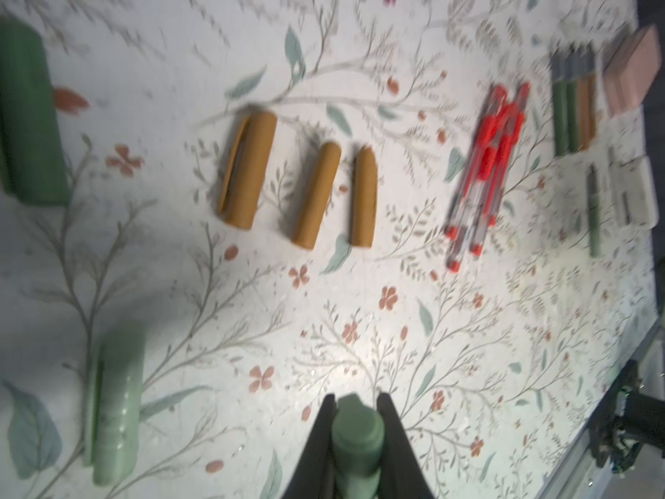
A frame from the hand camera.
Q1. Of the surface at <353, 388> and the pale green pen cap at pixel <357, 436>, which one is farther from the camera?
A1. The surface at <353, 388>.

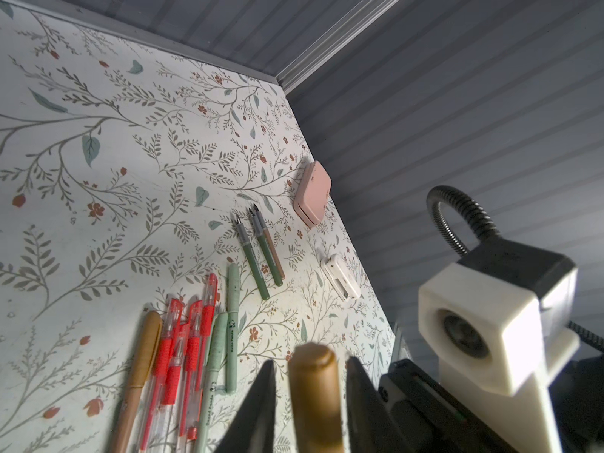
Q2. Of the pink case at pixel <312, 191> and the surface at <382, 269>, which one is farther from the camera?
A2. The surface at <382, 269>.

